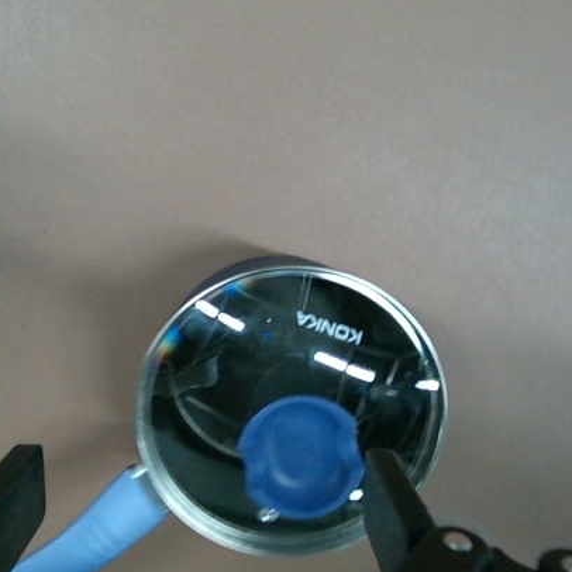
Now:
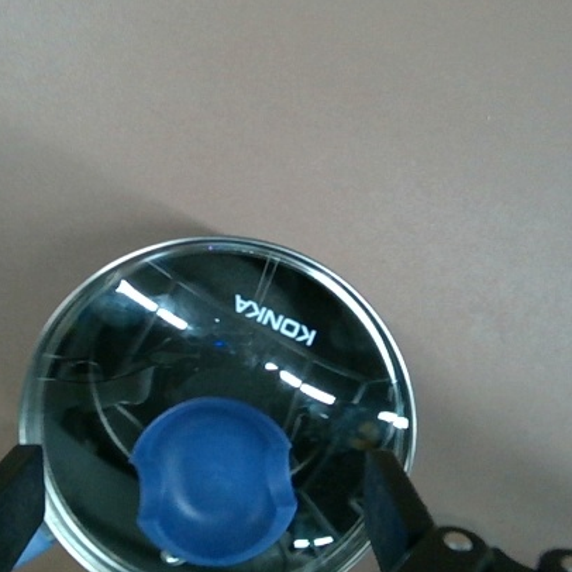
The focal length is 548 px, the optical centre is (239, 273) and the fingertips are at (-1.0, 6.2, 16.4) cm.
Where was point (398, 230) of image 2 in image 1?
[413, 229]
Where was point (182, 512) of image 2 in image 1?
[279, 481]
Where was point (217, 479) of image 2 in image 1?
[303, 455]
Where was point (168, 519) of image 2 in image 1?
[269, 488]
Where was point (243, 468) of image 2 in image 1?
[321, 445]
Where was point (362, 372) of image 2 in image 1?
[395, 351]
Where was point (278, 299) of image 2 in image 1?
[330, 309]
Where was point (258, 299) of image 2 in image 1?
[312, 310]
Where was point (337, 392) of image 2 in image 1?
[376, 369]
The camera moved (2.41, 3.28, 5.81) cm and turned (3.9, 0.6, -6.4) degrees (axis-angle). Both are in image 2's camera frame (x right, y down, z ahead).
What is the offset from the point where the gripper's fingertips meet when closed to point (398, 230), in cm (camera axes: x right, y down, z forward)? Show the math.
In image 1: (413, 229)
Lens distortion: small
Corrected for the turn = (413, 229) rotated by (-3.9, -0.6, 6.4) degrees = (408, 286)
Shift in y = 286 - 230 = 56 px
Pixels from centre = 286 - 273 = 13 px
Depth = (focal length * move down - pixels from centre * move ahead) / shift = (548 * 3.28 - 13 * 5.81) / 56 = (1797.44 - 75.53) / 56 = 1721.91 / 56 = 30.7 cm
Right of the camera = (x - centre x) * depth / focal length = (398 - 239) * 30.7 / 548 = 8.9 cm
Down from the camera = (y - centre y) * depth / focal length = (230 - 273) * 30.7 / 548 = -2.4 cm
From the fingertips = (right, down, depth) - fingertips = (8.9, -2.4, 30.7) - (-1.0, 6.2, 16.4) = (9.9, -8.6, 14.3) cm
Would closing now pinch that exact spot? no
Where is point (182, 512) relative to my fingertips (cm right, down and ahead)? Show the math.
In image 1: (279, 481)
Lens distortion: small
Corrected for the turn = (279, 481) rotated by (-3.9, -0.6, 6.4) degrees = (248, 528)
Shift in x = 248 - 182 = 66 px
Pixels from centre = 248 - 239 = 9 px
Depth = (focal length * move right - pixels from centre * move ahead) / shift = (548 * 2.41 - 9 * 5.81) / 66 = (1320.68 - 52.29) / 66 = 1268.39 / 66 = 19.2 cm
Right of the camera = (x - centre x) * depth / focal length = (182 - 239) * 19.2 / 548 = -2.0 cm
Down from the camera = (y - centre y) * depth / focal length = (512 - 273) * 19.2 / 548 = 8.4 cm
From the fingertips = (right, down, depth) - fingertips = (-2.0, 8.4, 19.2) - (-1.0, 6.2, 16.4) = (-1.0, 2.2, 2.8) cm
Would closing now pinch that exact spot? no
